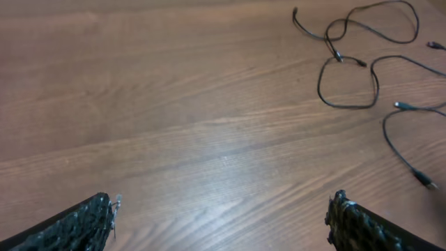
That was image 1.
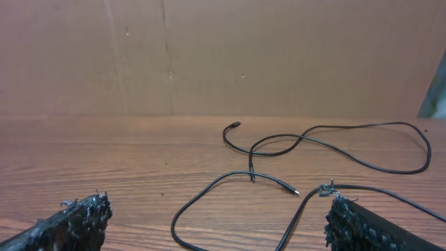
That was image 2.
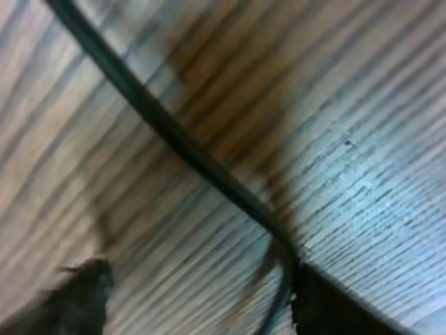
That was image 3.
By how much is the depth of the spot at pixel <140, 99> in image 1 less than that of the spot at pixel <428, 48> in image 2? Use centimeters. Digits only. 7.1
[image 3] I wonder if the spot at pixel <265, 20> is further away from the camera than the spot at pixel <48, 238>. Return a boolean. false
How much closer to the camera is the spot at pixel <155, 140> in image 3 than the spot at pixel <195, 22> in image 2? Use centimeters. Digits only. 45.8
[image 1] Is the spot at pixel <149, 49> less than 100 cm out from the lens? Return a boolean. true
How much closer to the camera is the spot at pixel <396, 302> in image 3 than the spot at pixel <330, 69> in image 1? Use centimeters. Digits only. 46.3
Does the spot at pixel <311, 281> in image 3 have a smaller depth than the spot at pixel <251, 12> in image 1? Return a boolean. true
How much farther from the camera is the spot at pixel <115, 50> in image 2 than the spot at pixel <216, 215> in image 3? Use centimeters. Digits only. 48.9
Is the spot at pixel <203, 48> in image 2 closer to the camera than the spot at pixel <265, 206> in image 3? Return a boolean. false
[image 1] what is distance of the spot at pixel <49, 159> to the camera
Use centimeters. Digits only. 38.1
